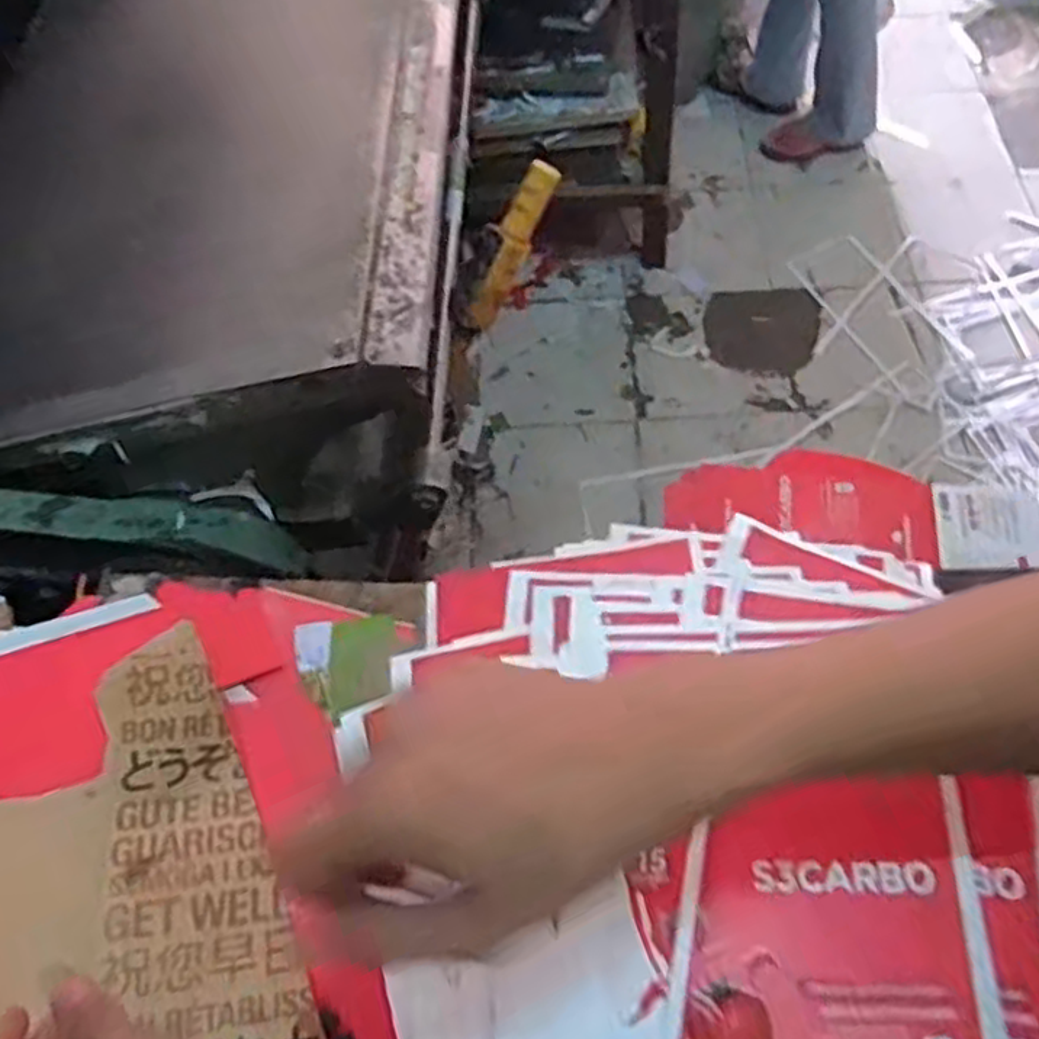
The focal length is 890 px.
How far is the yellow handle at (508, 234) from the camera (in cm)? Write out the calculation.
Edges: (546, 162), (475, 332)
Physical size ≈ 19.2 cm
Size in the image = √((546 - 475)² + (332 - 162)²) = 184 px
Distance from the camera = focal length · physical size / size in the image = 890 · 19.2 / 184 = 92.9 cm
